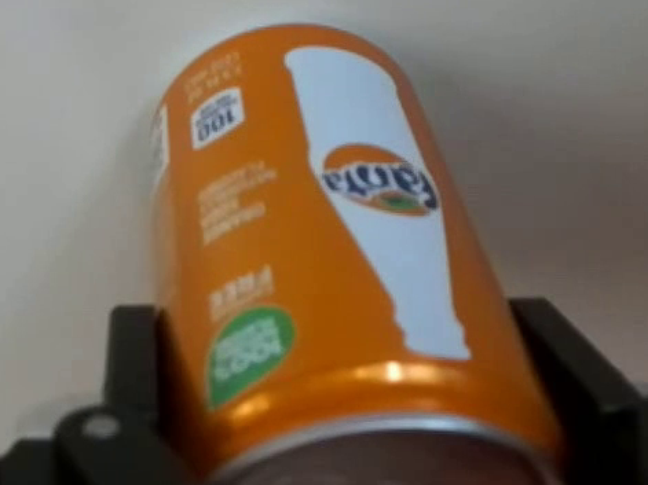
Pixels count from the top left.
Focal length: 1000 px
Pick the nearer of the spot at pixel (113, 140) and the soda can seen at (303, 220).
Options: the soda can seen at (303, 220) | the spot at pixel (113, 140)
the soda can seen at (303, 220)
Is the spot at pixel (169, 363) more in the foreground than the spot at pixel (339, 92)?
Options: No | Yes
Yes
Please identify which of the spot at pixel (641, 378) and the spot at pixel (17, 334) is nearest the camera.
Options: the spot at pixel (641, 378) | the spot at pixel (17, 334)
the spot at pixel (17, 334)
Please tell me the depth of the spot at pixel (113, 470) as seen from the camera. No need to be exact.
4 inches
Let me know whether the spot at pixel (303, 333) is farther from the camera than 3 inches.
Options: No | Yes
Yes
